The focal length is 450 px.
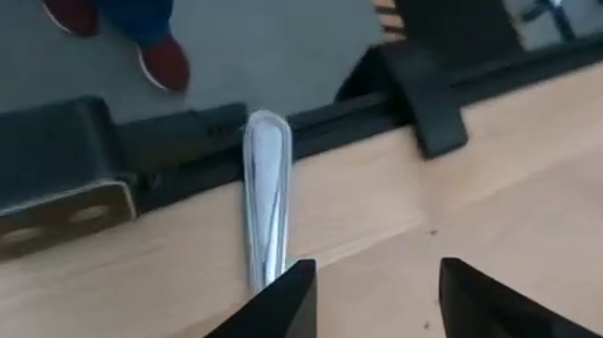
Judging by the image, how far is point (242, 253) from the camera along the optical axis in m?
0.16

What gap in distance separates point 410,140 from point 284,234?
0.07m

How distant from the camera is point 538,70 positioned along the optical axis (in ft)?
0.76

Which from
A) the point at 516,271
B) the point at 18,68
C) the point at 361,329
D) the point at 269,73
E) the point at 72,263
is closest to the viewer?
the point at 72,263

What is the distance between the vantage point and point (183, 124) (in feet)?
0.55

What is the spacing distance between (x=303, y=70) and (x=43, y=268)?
781 millimetres

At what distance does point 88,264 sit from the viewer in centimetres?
14.7

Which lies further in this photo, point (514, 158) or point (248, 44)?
point (248, 44)

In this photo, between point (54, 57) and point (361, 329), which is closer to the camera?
point (361, 329)

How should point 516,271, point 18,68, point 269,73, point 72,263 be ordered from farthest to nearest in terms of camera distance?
point 269,73 → point 18,68 → point 516,271 → point 72,263

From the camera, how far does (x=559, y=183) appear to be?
21.6cm

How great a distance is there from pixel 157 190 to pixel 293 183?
1.97 inches

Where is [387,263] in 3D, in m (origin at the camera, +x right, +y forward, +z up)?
(0.035, 0.177, -0.038)

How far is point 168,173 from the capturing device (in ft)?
0.53

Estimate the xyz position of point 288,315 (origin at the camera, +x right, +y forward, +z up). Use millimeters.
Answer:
(-2, 73, -25)

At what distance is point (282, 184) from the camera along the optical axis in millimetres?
170

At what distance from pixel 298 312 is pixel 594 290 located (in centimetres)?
19.6

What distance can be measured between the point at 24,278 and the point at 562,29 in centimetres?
28.9

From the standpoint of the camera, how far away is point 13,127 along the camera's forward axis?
108mm

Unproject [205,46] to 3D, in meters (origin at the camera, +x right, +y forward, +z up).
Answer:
(-0.175, 0.850, 0.226)

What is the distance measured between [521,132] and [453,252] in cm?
7.6

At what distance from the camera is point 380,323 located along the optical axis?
17.0 cm

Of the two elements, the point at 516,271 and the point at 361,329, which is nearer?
the point at 361,329
